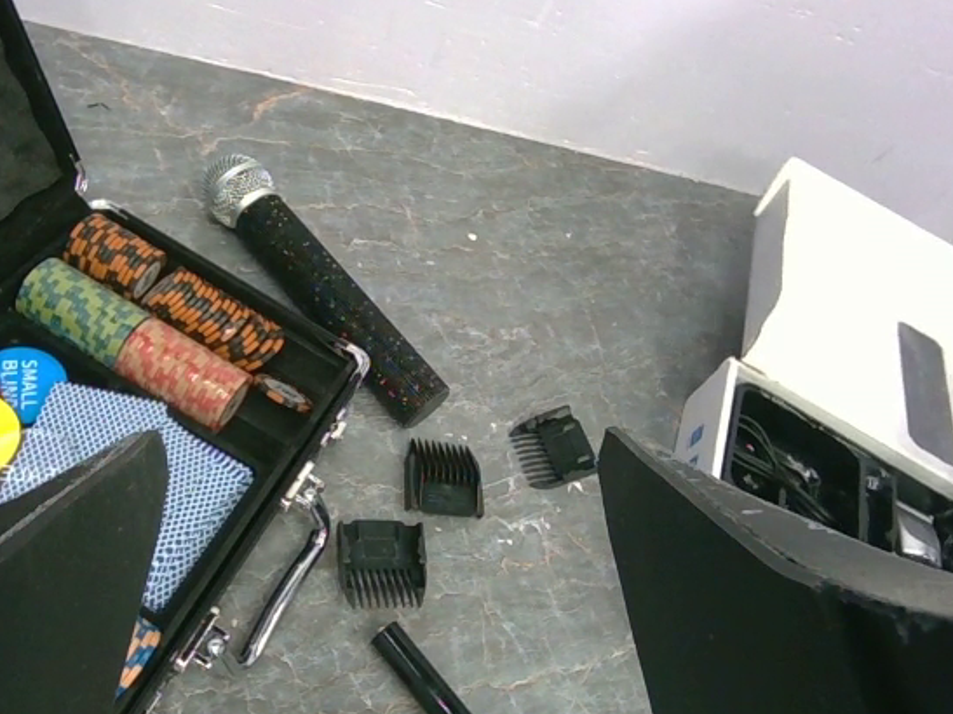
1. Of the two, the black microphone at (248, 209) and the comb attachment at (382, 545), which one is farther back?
The black microphone sits farther back.
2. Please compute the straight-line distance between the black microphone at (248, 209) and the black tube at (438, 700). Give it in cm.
Looks like 32.8 cm.
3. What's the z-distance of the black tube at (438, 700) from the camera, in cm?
The black tube at (438, 700) sits about 39.0 cm away.
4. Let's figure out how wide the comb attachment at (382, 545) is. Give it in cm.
Somewhere near 5.1 cm.
